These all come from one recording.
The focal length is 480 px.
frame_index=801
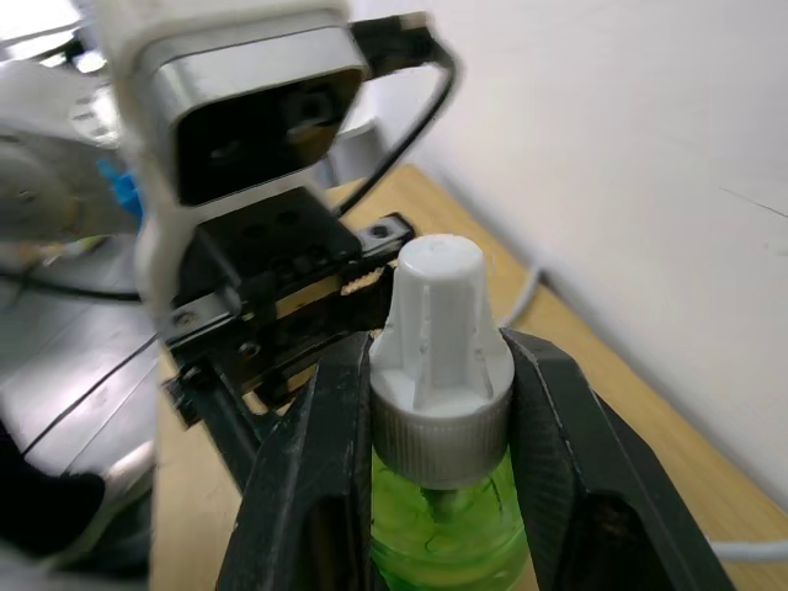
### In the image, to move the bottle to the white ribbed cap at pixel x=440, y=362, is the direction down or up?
Up.

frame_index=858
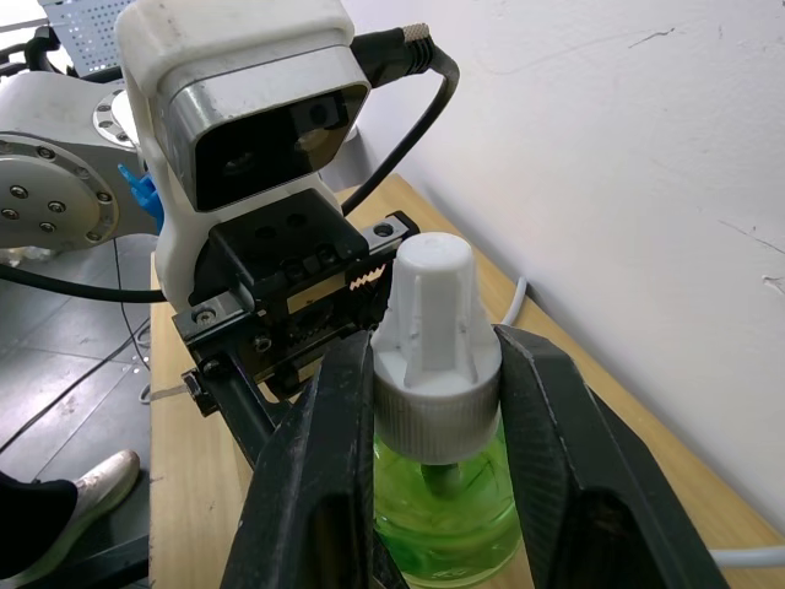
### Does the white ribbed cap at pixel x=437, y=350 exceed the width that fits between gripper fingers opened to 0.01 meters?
Yep.

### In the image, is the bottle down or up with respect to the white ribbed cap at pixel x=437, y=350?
Down.

